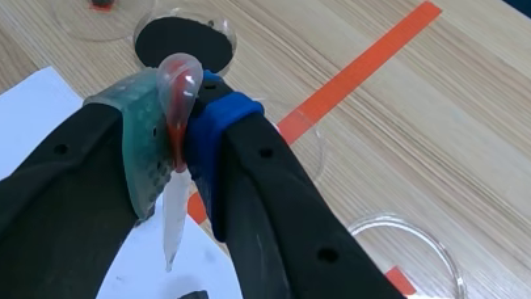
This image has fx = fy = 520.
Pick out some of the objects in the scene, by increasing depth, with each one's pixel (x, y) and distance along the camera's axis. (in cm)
1. orange tape strip: [399, 279], 35.6 cm
2. clear petri dish: [308, 150], 40.8 cm
3. orange tape strip: [334, 91], 44.2 cm
4. black powder: [164, 37], 45.5 cm
5. clear petri dish: [201, 32], 46.3 cm

